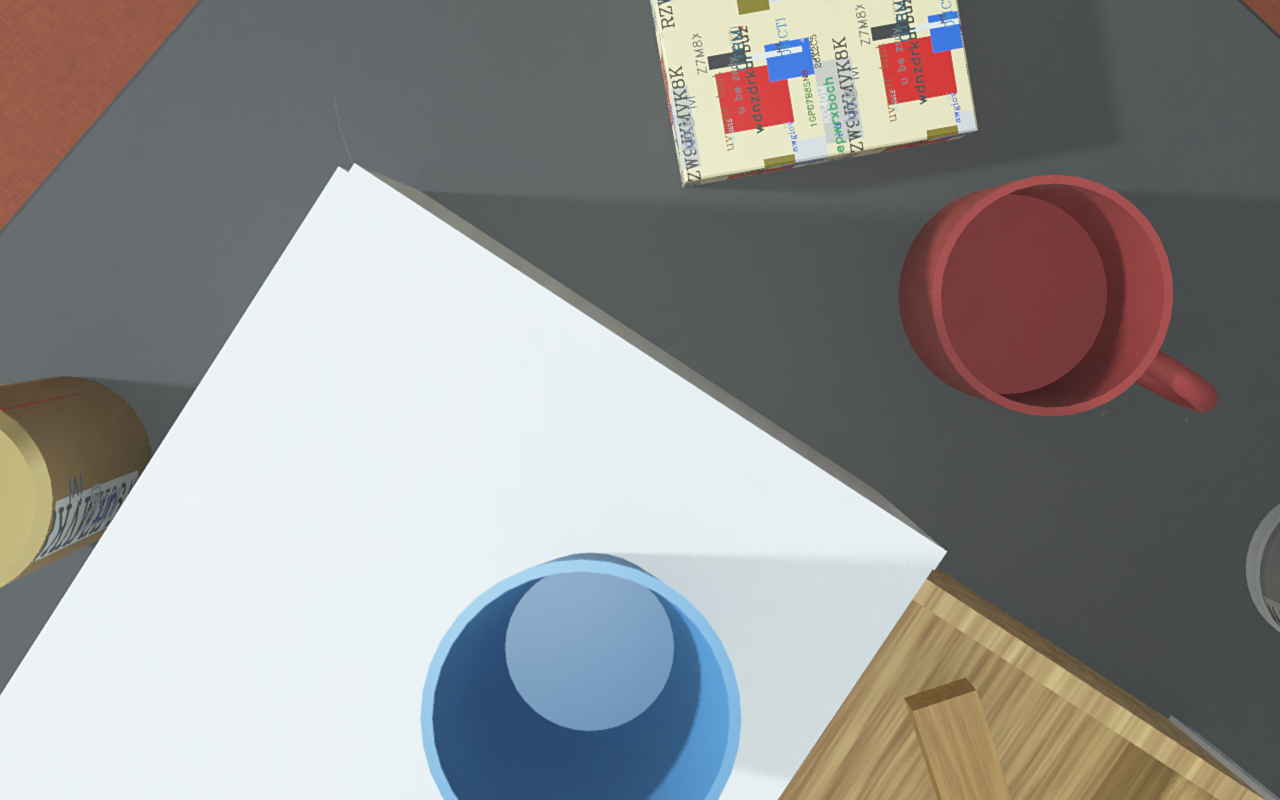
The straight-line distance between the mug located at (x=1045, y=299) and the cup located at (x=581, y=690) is 26 cm.
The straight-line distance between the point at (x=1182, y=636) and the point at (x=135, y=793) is 40 cm.
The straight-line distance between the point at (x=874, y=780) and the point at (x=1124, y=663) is 11 cm.
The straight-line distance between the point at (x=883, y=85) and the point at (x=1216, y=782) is 27 cm.
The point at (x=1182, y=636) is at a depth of 67 cm.
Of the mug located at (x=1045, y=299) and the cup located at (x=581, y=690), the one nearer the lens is the cup.
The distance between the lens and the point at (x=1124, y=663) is 67 cm.
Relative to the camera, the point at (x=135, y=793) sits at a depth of 52 cm.
